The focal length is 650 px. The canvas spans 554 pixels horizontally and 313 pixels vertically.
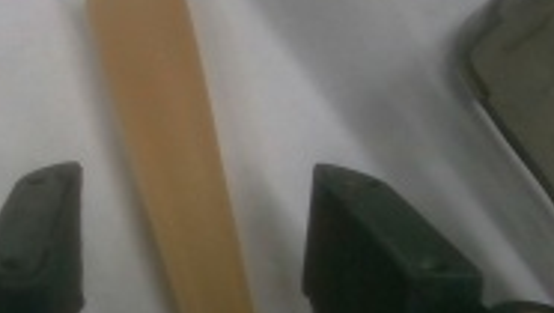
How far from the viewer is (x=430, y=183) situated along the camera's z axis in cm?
12.8

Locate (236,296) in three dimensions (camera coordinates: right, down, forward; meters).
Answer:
(-0.007, 0.022, 0.103)

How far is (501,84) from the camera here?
0.125 meters

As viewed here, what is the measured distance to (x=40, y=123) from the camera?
11.6 centimetres

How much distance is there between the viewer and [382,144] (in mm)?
128

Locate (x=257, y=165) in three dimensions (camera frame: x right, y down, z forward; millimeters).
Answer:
(-4, 2, 123)

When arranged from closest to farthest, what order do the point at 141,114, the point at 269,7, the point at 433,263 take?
1. the point at 433,263
2. the point at 141,114
3. the point at 269,7

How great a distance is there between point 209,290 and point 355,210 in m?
0.030

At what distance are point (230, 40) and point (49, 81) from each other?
0.118 feet

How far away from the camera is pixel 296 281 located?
0.119 metres

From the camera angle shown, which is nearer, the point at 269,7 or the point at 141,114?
the point at 141,114

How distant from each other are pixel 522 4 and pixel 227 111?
2.01 inches

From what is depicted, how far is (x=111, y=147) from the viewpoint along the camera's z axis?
11.8 cm

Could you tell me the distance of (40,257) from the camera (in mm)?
69

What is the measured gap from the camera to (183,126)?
4.22 inches

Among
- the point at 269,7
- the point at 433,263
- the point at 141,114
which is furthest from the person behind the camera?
the point at 269,7

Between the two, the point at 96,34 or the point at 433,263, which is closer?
the point at 433,263

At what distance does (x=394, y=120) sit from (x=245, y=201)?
0.106ft

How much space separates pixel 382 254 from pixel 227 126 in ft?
0.171

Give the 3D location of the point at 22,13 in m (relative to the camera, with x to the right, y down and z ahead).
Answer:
(-0.050, -0.028, 0.120)

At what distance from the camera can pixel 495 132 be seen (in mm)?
133

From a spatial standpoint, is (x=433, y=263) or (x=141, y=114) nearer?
(x=433, y=263)

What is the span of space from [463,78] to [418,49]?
0.010 m
